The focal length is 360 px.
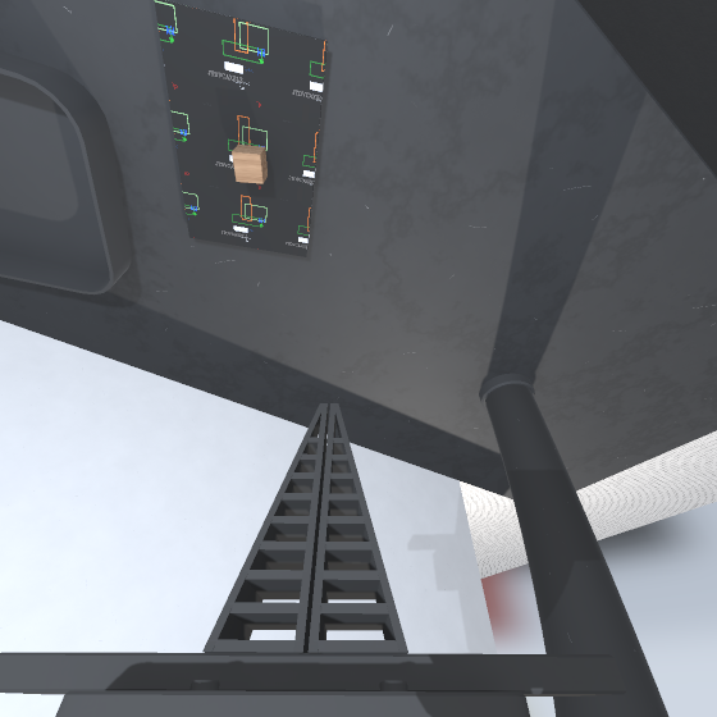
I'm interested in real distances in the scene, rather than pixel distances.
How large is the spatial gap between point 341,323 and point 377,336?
0.06 meters

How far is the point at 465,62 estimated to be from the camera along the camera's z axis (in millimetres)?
318

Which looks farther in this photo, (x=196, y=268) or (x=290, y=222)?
(x=196, y=268)

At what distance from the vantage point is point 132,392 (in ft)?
2.69

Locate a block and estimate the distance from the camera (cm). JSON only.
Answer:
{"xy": [250, 164], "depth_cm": 34.0}

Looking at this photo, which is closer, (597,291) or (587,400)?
(597,291)

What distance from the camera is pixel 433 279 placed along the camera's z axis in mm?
474

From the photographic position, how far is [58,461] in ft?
2.18

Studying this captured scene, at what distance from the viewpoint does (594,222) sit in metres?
0.42

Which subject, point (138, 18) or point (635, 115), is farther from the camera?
point (635, 115)

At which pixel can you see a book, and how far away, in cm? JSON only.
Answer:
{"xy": [249, 106], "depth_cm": 33.1}

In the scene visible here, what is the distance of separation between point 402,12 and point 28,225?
461 millimetres

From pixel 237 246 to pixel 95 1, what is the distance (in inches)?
8.81

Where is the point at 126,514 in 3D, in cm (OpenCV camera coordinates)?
(-44.0, 29.5, 67.3)

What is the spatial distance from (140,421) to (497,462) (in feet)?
2.65

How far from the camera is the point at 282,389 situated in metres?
0.63

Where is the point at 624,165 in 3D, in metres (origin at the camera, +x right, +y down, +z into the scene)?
(0.283, -0.205, 0.378)

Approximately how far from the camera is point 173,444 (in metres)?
0.80

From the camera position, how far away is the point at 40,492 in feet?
2.05
